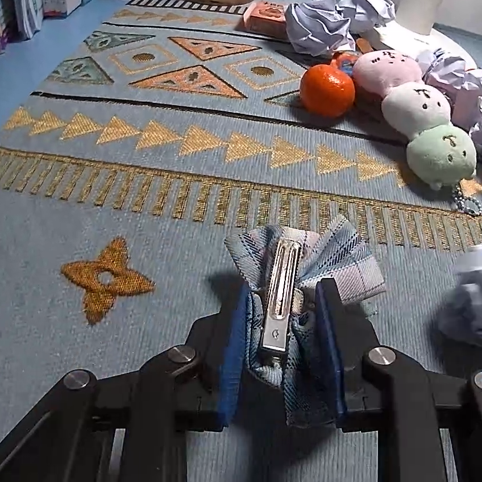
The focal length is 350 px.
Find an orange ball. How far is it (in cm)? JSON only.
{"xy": [326, 90], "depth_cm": 21.9}
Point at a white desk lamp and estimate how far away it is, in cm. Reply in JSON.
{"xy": [411, 33], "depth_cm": 36.8}
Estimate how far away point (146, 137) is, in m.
0.196
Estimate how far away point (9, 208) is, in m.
0.145
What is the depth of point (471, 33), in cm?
43.7
